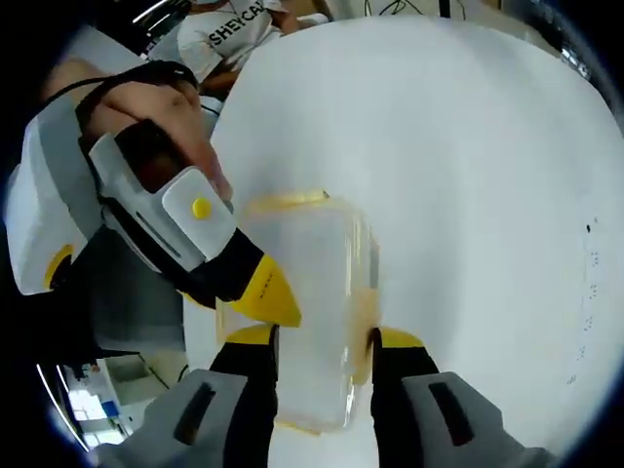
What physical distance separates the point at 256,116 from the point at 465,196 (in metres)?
0.30

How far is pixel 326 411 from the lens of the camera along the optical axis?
170mm

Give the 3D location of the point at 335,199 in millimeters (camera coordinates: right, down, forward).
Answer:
(17, -38, 205)

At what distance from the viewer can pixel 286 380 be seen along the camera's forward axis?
0.19 m

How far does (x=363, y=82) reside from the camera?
219mm

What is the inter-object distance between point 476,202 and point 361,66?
0.25m

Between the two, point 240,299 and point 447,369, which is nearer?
point 240,299

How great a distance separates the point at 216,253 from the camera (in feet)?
0.24

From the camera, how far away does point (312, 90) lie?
0.24 metres

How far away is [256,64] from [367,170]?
38.9 centimetres

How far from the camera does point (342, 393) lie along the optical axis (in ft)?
0.55

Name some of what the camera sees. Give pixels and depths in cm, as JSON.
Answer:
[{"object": "container", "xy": [308, 312], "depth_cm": 19.6}]

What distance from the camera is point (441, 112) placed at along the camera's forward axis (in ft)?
0.58

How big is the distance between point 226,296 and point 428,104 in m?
0.27

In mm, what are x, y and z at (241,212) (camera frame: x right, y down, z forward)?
(-98, -32, 248)

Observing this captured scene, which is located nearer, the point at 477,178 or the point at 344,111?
the point at 477,178

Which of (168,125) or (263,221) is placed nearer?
(168,125)

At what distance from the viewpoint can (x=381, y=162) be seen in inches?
7.65
